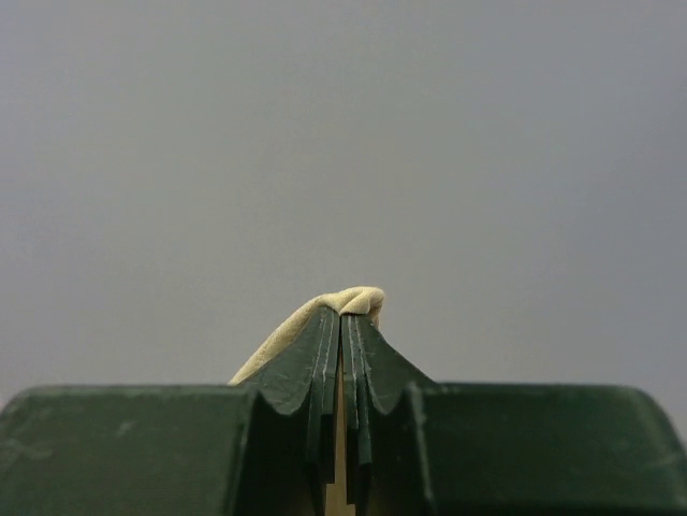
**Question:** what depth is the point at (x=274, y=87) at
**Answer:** 54.3 cm.

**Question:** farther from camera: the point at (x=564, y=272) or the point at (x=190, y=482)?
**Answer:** The point at (x=564, y=272).

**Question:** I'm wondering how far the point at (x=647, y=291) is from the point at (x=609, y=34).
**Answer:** 32.3 cm.

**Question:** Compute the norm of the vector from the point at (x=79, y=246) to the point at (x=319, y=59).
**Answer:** 47.0 cm.

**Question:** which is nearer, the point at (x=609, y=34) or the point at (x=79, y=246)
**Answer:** The point at (x=609, y=34).

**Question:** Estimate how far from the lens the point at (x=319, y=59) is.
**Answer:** 52.5 cm.

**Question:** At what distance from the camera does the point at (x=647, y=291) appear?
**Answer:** 55.0 cm.

